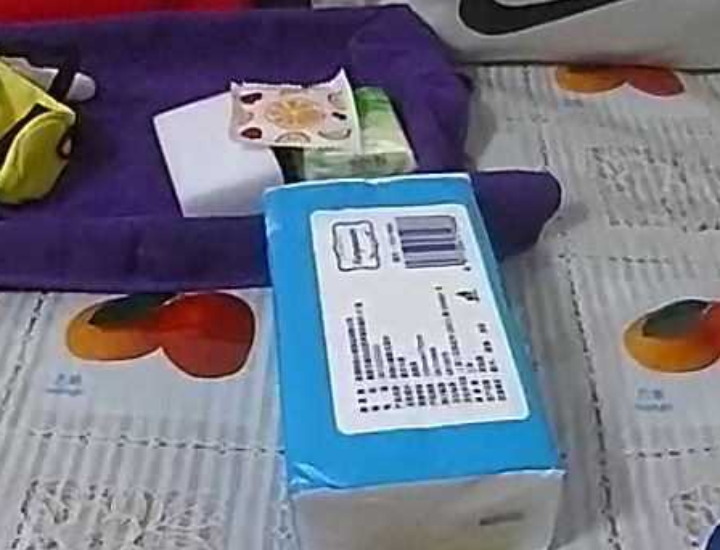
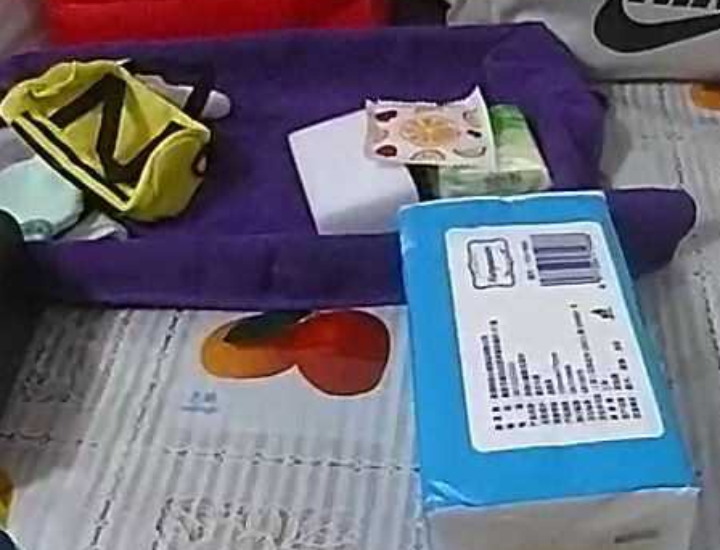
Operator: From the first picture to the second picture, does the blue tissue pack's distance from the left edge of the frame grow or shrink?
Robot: Grow
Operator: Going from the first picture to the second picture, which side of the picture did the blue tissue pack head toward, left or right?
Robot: Right
